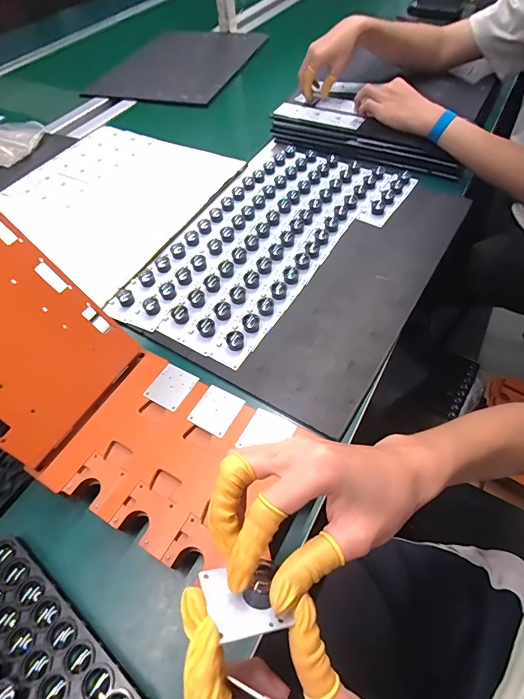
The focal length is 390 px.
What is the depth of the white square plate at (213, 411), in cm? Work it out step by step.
Edge pixels: (229, 392), (205, 431)
Real size ≈ 4.8 cm
Size in pixels = √((229 − 205)² + (431 − 392)²) = 46 px
Distance from the camera = focal length × real size ÷ size in pixels = 390 × 4.8 ÷ 46 = 40.7 cm
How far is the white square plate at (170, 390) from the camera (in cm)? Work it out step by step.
Edge pixels: (183, 370), (157, 404)
Real size ≈ 4.8 cm
Size in pixels = √((183 − 157)² + (404 − 370)²) = 43 px
Distance from the camera = focal length × real size ÷ size in pixels = 390 × 4.8 ÷ 43 = 43.5 cm
